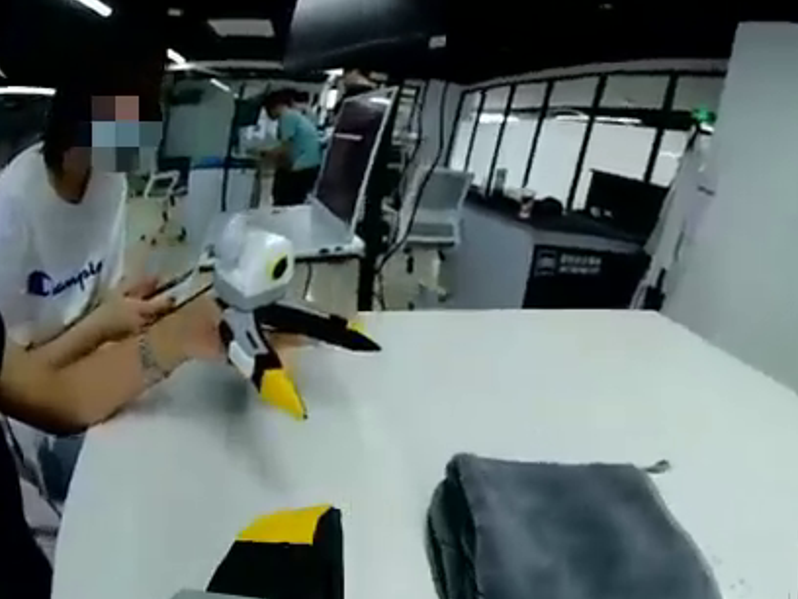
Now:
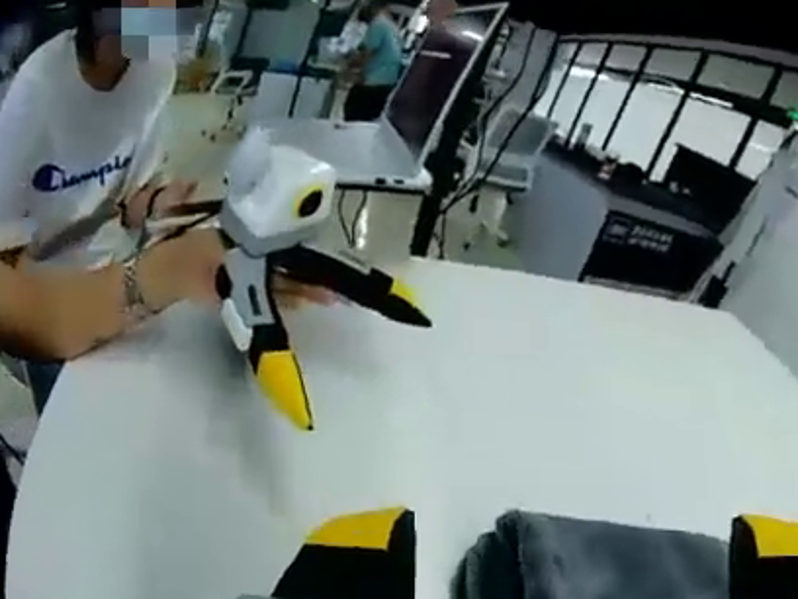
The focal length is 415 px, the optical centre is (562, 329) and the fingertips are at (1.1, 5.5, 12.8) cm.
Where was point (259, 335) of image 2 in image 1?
[260, 362]
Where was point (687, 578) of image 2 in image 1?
[607, 494]
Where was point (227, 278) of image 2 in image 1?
[229, 328]
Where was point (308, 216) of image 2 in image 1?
[279, 278]
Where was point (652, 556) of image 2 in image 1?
[574, 482]
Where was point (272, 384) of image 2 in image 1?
[273, 393]
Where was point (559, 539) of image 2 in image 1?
[493, 471]
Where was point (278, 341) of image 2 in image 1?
[275, 364]
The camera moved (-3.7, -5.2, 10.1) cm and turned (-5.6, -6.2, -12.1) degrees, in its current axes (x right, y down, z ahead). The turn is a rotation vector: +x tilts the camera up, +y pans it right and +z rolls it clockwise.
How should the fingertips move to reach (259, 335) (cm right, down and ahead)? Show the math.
Match in image 1: (260, 362)
Lens distortion: too large to triangulate
Estimated depth ≈ 19.6 cm
Right of the camera ≈ -17.8 cm
Down from the camera ≈ 0.3 cm
From the fingertips = (right, down, depth) − fingertips = (-17.8, 0.3, 19.6) − (1.1, 5.5, 12.8) = (-18.9, -5.2, 6.8) cm
Between the fingers? no
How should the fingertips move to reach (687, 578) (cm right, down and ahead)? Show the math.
Match in image 1: (607, 494)
Lens distortion: too large to triangulate
Estimated depth ≈ 23.1 cm
Right of the camera ≈ 8.3 cm
Down from the camera ≈ 16.5 cm
From the fingertips = (right, down, depth) − fingertips = (8.3, 16.5, 23.1) − (1.1, 5.5, 12.8) = (7.2, 11.0, 10.3) cm
Between the fingers? no
